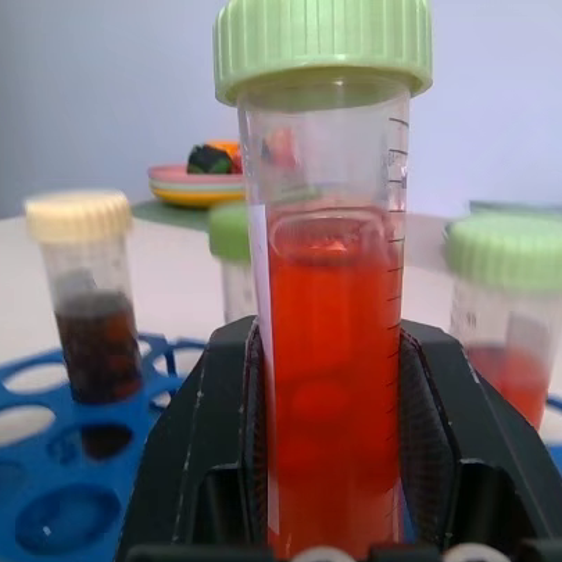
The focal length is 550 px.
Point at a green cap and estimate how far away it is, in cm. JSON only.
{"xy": [264, 38], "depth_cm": 7.1}
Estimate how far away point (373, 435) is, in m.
0.091
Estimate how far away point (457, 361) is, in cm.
8.2
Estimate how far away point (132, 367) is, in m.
0.211
